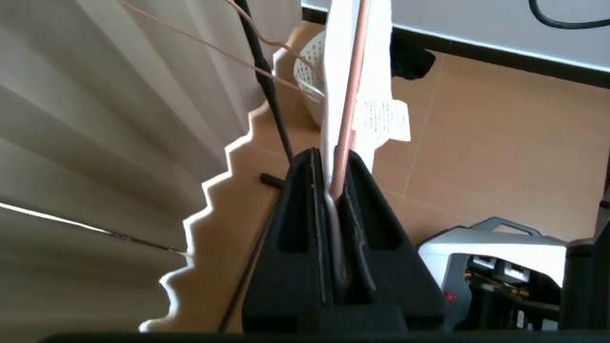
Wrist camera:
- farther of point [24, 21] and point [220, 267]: Point [220, 267]
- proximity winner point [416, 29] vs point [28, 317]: Point [28, 317]
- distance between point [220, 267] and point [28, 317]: 64.4cm
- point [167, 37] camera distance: 76.7cm
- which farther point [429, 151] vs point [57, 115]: Point [429, 151]
